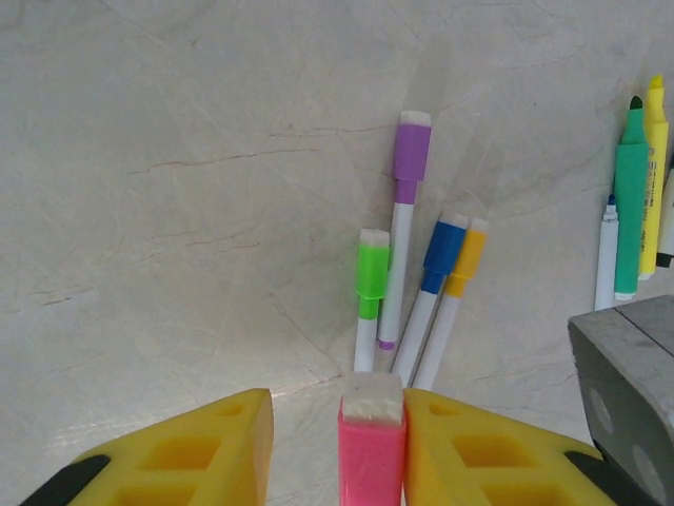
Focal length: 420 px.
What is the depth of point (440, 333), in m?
0.214
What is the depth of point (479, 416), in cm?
7.4
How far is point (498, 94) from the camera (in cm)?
20.5
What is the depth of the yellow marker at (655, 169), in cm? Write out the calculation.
Actual span ~ 12.2 cm
Edges: (651, 275), (659, 74)
Span in pixels = sqrt((659 - 651)**2 + (275 - 74)**2) = 201 px
Distance = focal length * actual span / span in pixels = 420 * 12.2 / 201 = 25.5 cm
